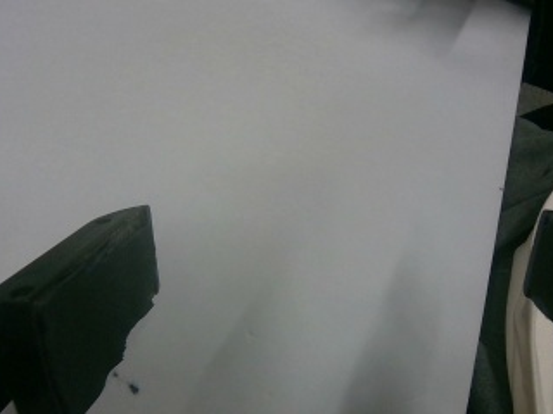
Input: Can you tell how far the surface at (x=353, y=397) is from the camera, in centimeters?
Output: 11.7 cm
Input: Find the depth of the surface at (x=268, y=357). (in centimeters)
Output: 12.3 cm
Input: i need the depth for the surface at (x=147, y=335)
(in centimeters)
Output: 12.4 cm
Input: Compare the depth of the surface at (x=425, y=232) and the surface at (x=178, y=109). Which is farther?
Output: the surface at (x=178, y=109)
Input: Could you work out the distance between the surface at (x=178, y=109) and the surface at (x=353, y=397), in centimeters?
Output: 15.3 cm
